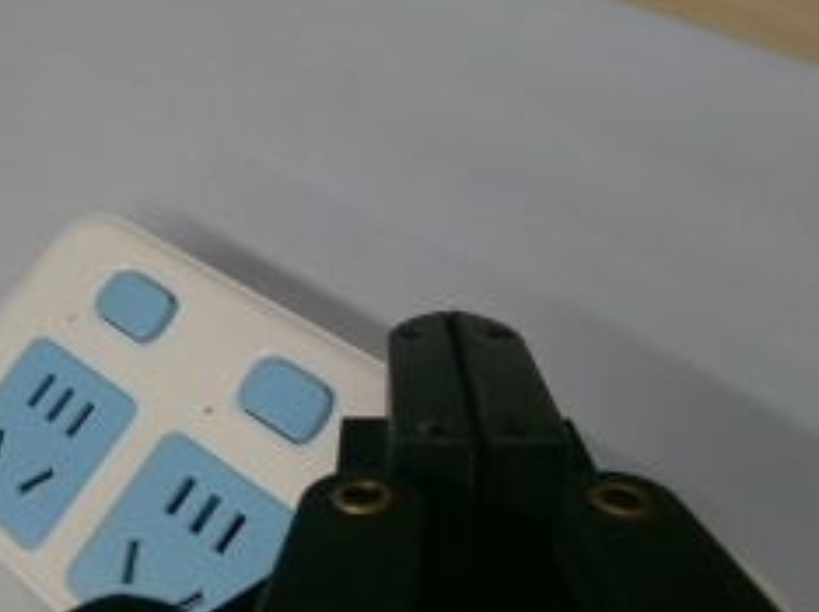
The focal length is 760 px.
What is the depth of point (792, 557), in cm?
13.9
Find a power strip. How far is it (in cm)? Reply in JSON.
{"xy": [127, 431], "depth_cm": 14.8}
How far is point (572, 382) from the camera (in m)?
0.162
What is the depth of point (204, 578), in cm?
13.2
